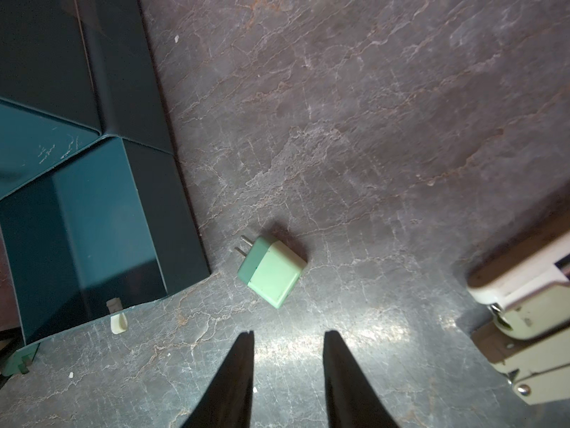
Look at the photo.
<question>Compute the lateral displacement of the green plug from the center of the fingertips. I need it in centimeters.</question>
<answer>1.3 centimeters to the left</answer>
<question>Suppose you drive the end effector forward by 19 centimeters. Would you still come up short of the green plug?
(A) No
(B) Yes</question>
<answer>A</answer>
